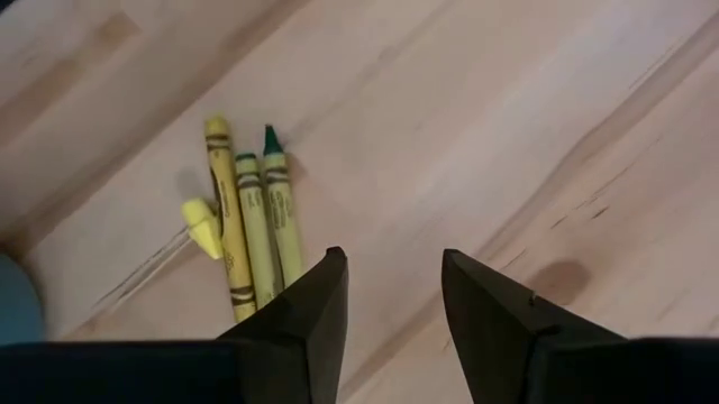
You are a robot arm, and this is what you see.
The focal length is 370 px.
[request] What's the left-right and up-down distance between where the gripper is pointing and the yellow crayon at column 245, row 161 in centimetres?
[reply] 5.9 cm left, 2.0 cm up
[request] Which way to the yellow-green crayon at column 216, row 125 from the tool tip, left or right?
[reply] left
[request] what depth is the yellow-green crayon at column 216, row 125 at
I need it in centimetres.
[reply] 14.7 cm
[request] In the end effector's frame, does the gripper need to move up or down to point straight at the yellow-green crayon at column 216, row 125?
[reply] up
